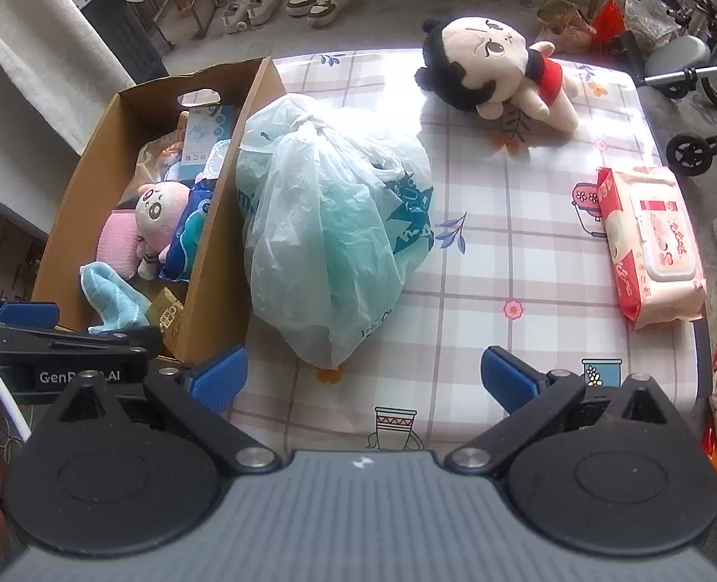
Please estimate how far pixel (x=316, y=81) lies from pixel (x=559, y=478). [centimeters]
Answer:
Best guess: 54.6 centimeters.
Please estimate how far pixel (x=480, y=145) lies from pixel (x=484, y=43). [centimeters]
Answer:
Best guess: 13.2 centimeters.
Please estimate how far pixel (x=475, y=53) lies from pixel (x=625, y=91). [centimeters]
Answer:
Best guess: 32.6 centimeters.
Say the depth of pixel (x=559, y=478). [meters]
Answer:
Estimated at 0.054 meters.
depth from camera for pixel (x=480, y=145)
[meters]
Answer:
The camera is 0.411 meters from pixel (x=480, y=145).
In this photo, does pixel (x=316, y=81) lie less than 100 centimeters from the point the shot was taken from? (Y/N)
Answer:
Y
